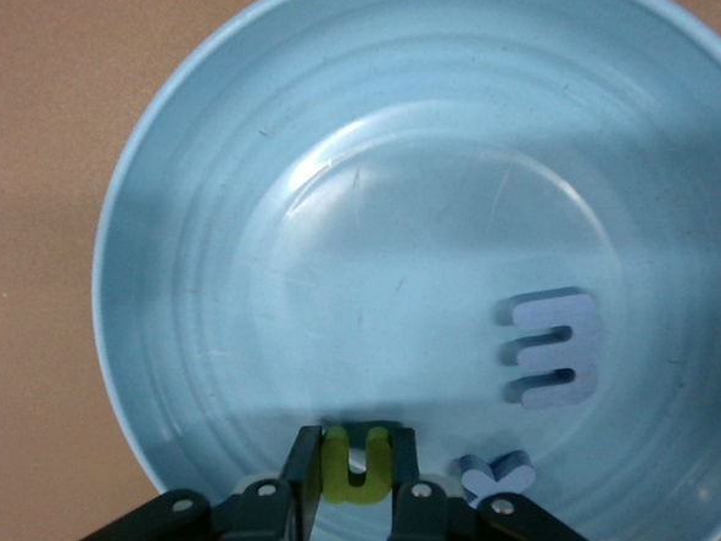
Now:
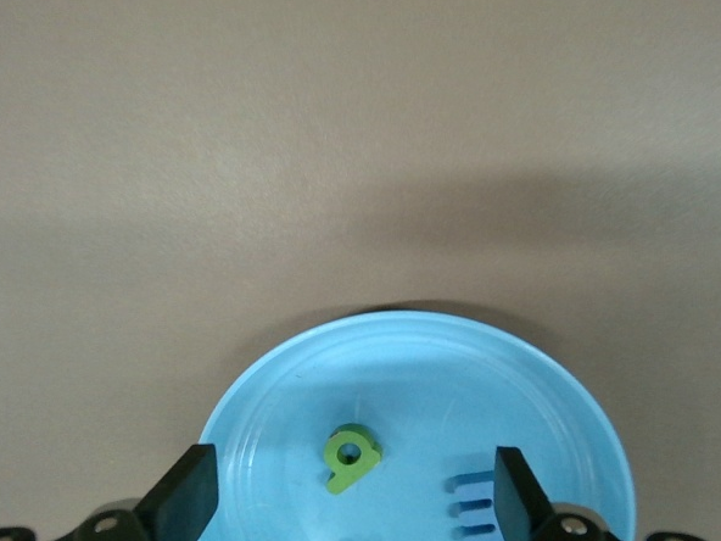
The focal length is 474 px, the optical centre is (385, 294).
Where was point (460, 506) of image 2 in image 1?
[519, 343]
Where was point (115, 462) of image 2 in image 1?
[6, 299]
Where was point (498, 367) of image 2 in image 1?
[586, 98]
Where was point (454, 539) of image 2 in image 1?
[509, 400]
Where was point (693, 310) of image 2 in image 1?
out of view
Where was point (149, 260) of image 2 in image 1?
out of view
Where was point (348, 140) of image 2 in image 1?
out of view
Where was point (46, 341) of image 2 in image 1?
out of view
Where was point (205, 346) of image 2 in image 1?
[121, 103]
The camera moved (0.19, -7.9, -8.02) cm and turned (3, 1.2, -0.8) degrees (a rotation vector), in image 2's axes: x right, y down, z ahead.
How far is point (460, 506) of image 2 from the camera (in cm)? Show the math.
Match in image 1: (519, 343)
Lens distortion: small
With the camera's turn undone = (519, 343) rotated by (-3, -1.2, 0.8) degrees = (508, 370)
Disparity in y = 370 - 506 = -136 px
Pixels from centre = 370 - 294 = 76 px
Depth = (focal length * move down - pixels from centre * move ahead) / disparity = (474 * (-7.9) - 76 * (-8.02)) / (-136) = (-3744.6 - (-609.52)) / (-136) = -3135.08 / (-136) = 23.1 cm
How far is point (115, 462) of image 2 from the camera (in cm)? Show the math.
Match in image 1: (6, 299)
Lens distortion: small
With the camera's turn undone = (6, 299) rotated by (-3, -1.2, 0.8) degrees = (-11, 319)
Disparity in y = 319 - 462 = -143 px
Pixels from centre = 319 - 294 = 25 px
Depth = (focal length * move down - pixels from centre * move ahead) / disparity = (474 * (-7.9) - 25 * (-8.02)) / (-143) = (-3744.6 - (-200.5)) / (-143) = -3544.1 / (-143) = 24.8 cm
